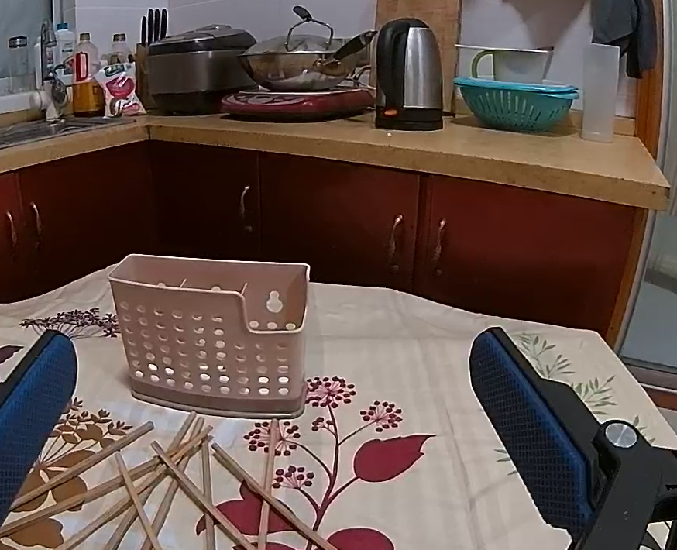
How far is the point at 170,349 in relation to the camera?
0.437 meters

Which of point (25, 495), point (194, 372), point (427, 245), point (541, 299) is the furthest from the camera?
point (427, 245)

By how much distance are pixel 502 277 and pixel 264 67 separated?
29.79 inches

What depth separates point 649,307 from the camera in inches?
55.00

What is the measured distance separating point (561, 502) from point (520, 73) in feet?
3.548

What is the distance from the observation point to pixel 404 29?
0.859 m

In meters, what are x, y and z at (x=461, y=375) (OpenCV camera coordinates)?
(0.144, 0.119, 0.539)

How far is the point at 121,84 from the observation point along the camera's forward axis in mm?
1250

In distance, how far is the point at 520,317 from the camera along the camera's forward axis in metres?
0.801

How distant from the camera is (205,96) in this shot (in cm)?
118.1

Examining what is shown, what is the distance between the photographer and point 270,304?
475 millimetres

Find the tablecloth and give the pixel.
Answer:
(469, 399)

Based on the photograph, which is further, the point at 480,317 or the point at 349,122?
the point at 349,122

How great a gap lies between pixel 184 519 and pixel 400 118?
0.823m

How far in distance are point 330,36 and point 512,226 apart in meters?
0.625

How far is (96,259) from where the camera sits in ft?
3.468

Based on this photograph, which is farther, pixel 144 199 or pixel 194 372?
pixel 144 199

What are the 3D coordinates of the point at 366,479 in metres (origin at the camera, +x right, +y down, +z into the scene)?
(0.029, 0.183, 0.401)
